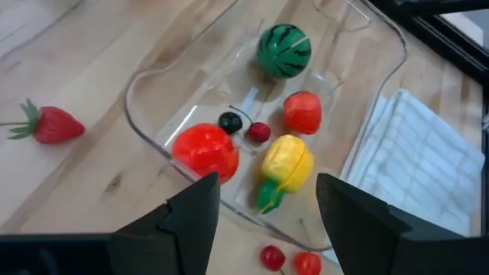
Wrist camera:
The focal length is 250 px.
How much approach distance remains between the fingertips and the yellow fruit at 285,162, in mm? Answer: 117 mm
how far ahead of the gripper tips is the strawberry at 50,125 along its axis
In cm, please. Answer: 9 cm
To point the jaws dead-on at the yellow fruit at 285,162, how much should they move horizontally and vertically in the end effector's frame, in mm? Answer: 26 mm to the right and 45 mm down
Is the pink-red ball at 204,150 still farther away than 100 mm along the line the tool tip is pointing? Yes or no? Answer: No
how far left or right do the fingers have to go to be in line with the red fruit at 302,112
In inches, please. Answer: 2 in to the right
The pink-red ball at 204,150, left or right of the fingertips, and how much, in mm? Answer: 44 mm to the left
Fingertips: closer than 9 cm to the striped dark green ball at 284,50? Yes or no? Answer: No
